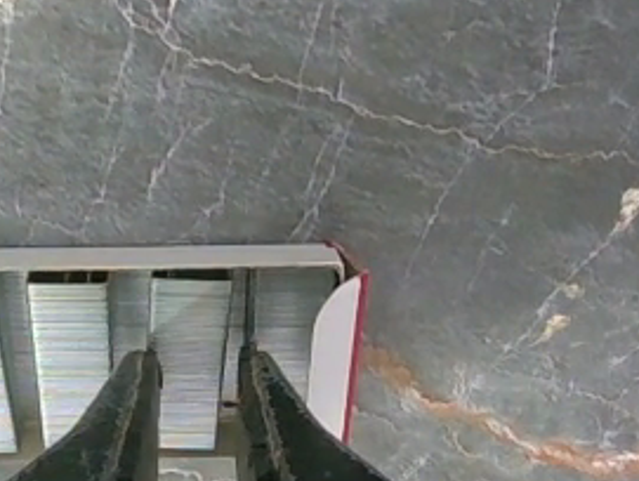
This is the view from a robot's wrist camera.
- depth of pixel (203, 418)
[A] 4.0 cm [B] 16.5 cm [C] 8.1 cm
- [B] 16.5 cm
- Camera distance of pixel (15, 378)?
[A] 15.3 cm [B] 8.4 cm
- [A] 15.3 cm
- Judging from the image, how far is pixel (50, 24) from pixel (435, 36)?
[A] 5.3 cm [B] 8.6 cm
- [A] 5.3 cm
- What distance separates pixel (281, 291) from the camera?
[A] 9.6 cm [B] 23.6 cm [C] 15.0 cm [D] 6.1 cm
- [C] 15.0 cm
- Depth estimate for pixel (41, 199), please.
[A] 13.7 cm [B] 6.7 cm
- [A] 13.7 cm
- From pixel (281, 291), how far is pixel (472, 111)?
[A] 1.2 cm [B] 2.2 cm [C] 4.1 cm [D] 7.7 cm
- [C] 4.1 cm
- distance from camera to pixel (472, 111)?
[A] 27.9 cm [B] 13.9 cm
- [B] 13.9 cm
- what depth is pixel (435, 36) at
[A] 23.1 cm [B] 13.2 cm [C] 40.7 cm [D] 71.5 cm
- [B] 13.2 cm
